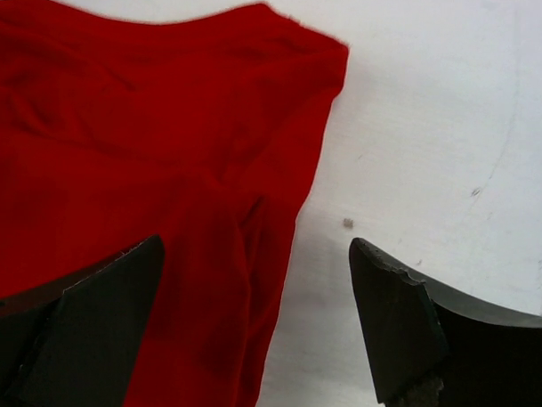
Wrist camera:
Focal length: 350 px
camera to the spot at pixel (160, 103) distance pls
about 21.3cm

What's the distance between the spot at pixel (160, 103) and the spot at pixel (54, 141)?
about 6.6cm

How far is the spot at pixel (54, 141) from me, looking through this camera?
about 20.6cm

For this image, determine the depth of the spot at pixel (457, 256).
about 19.2cm

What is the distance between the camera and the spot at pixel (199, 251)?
about 18.7cm

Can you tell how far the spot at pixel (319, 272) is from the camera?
about 19.6cm

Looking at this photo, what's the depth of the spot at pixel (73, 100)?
about 21.4cm

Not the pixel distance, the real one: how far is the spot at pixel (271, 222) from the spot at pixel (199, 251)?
about 4.2cm

